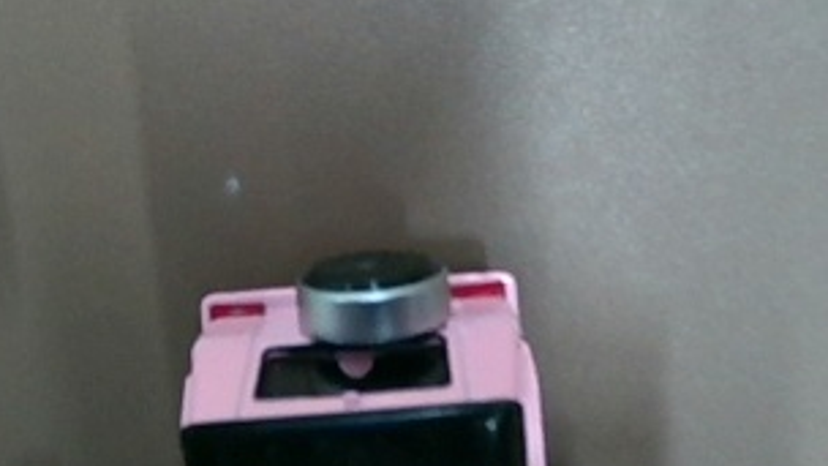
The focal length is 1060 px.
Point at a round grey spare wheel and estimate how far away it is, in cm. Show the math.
Position in the image: (377, 295)
Opposite edges: (298, 299), (448, 299)
Apparent span = 448 - 298 = 150 px
Physical span ≈ 2.1 cm
Distance from the camera = focal length × physical span / apparent span = 1060 × 2.1 / 150 = 14.8 cm
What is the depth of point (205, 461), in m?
0.130
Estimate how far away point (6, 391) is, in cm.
17.8
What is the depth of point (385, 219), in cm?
17.5
